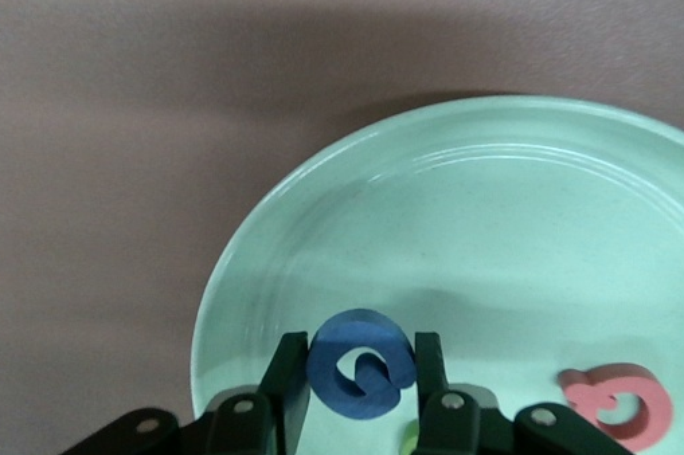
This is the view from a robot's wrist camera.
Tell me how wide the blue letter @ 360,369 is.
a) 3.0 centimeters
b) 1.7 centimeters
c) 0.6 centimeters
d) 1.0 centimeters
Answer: a)
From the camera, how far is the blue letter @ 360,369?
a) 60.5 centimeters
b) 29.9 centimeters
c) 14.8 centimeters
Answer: c)
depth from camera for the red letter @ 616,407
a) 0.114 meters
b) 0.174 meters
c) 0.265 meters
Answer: b)
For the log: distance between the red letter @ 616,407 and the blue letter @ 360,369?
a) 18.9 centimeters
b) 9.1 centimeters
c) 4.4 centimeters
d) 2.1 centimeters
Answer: b)
